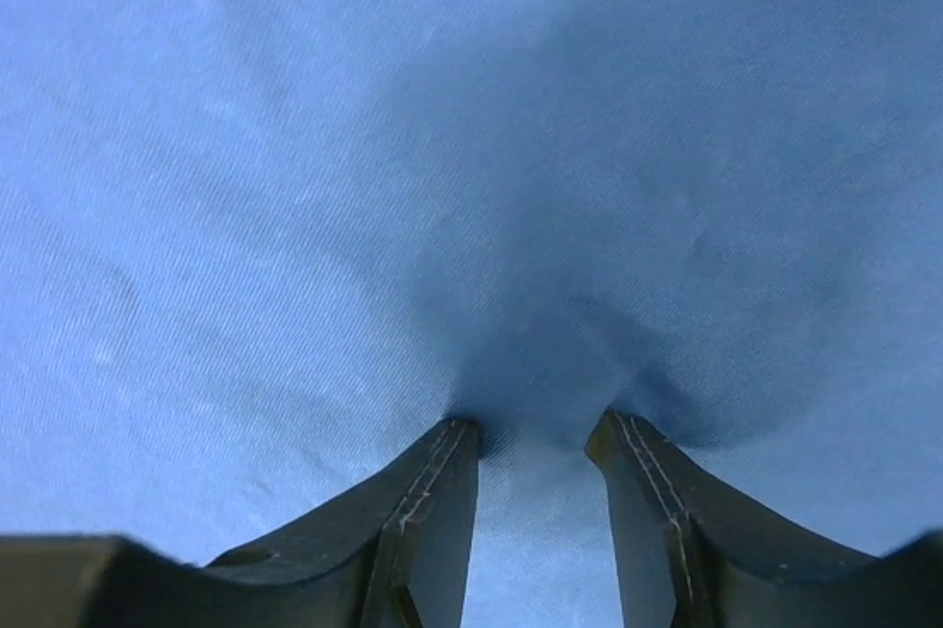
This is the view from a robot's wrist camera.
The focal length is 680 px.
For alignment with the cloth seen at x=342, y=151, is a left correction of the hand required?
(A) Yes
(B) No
A

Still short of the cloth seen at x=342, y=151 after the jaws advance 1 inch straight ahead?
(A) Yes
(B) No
B

